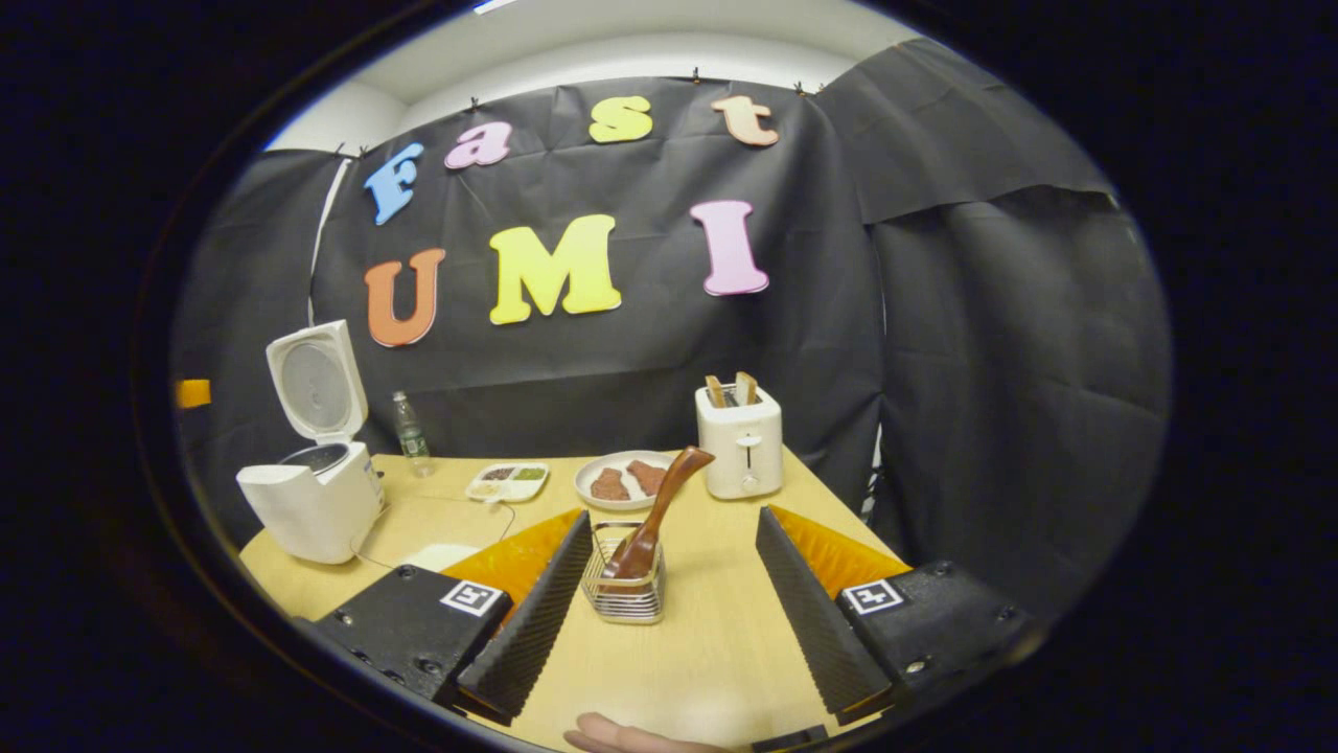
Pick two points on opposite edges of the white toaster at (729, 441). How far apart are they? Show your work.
Real size ≈ 13.1 cm
Edge pixels: (698, 444), (781, 438)
Apparent size = √((781 - 698)² + (444 - 438)²) = 83 px
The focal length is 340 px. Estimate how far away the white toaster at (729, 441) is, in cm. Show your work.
Depth = focal length · real size / apparent size = 340 · 13.1 / 83 = 53.7 cm
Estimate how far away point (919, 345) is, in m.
0.698
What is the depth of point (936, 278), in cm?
59.4
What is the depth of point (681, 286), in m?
0.809
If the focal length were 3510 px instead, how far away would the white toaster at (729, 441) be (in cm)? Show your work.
Depth = focal length · real size / apparent size = 3510 · 13.1 / 83 = 554.0 cm
